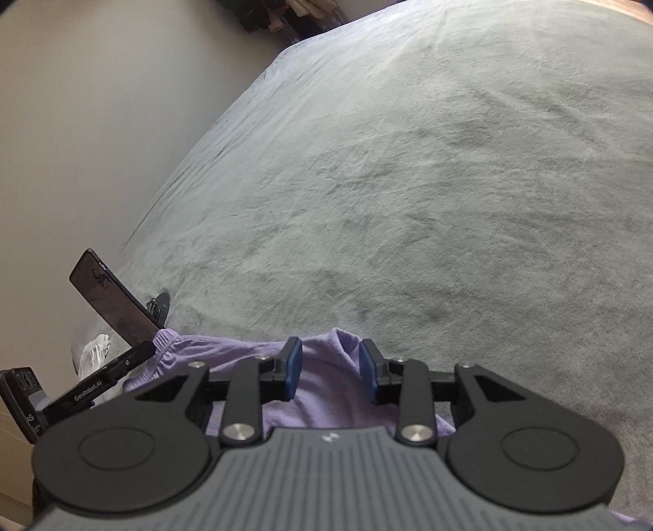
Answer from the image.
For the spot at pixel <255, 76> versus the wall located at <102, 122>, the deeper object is the spot at pixel <255, 76>.
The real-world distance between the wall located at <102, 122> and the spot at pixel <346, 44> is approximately one hundred thirty-seven centimetres.
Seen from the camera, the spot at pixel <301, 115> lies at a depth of fifty-two centimetres.
